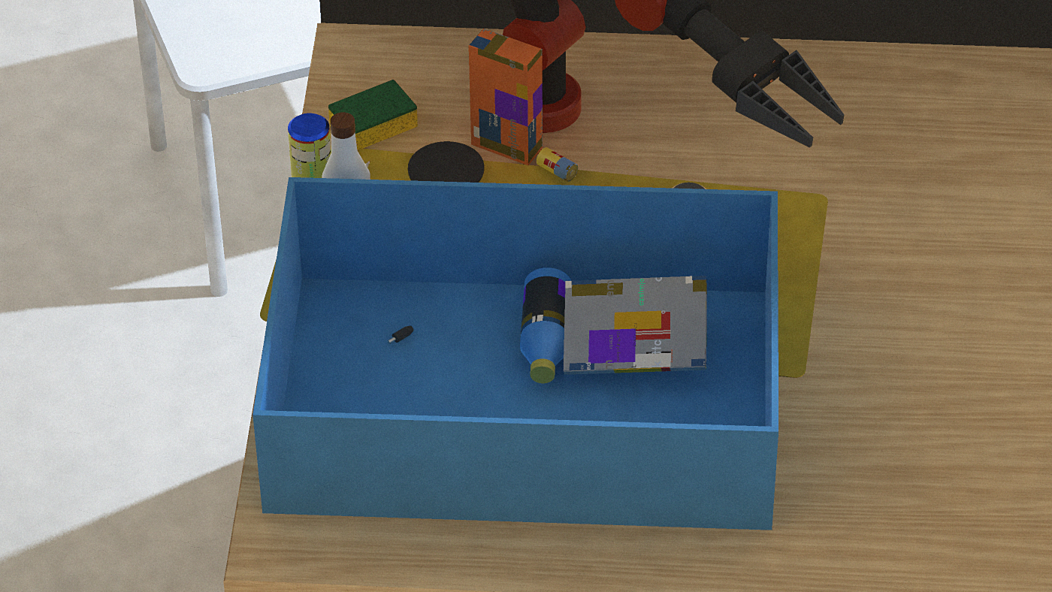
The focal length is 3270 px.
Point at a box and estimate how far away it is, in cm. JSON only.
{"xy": [506, 96], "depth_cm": 421.5}
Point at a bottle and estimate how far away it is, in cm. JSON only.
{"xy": [543, 321], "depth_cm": 398.9}
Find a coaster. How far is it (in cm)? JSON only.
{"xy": [446, 163], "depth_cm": 428.0}
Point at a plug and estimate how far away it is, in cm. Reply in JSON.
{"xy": [400, 334], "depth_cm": 404.4}
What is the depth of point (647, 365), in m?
3.95
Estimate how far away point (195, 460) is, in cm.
515.6
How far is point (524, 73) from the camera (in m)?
4.17
